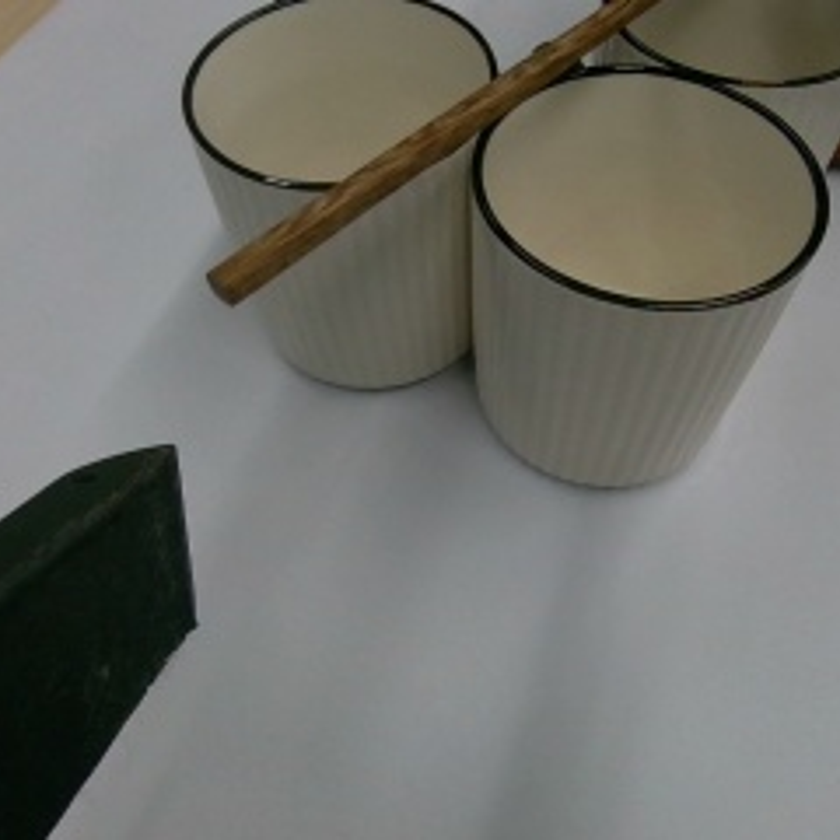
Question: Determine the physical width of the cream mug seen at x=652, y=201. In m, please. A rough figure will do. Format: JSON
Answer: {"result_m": 0.08}

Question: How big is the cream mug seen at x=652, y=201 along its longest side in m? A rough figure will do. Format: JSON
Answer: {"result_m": 0.12}

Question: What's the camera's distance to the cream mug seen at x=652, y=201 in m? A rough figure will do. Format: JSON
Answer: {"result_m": 0.24}

